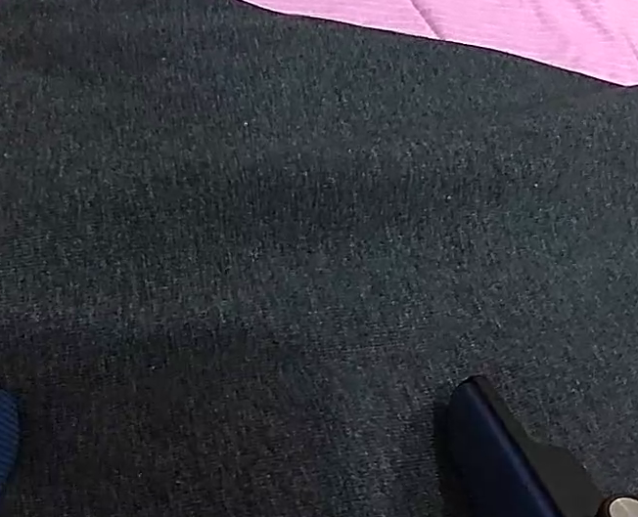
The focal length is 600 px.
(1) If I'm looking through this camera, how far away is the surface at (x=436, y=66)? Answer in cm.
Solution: 18.9 centimetres
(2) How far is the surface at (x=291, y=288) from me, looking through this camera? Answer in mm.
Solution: 134 millimetres
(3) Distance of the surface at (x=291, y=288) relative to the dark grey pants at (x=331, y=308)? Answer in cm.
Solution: 1.0 centimetres
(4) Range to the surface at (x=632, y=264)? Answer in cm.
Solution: 16.4 centimetres
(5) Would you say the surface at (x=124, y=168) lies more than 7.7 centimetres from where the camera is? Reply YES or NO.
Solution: YES
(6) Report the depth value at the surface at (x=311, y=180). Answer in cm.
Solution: 14.9 centimetres
